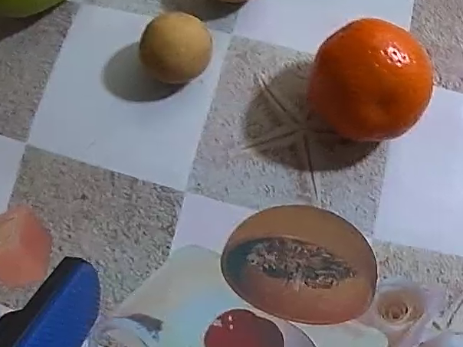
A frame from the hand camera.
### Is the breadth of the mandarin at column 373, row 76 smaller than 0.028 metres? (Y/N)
N

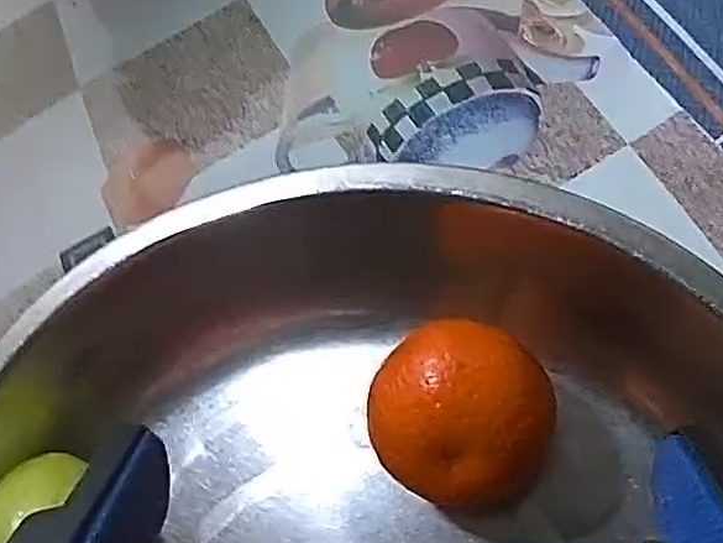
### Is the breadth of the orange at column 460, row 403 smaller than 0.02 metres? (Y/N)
N

